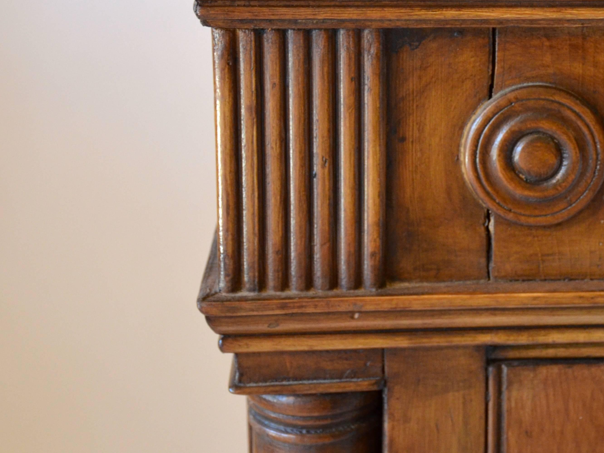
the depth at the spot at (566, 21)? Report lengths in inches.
29.4 inches.
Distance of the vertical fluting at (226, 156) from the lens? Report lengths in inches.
29.6 inches.
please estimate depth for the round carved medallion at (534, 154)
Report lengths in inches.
29.7 inches.
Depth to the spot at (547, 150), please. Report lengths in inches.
29.8 inches.
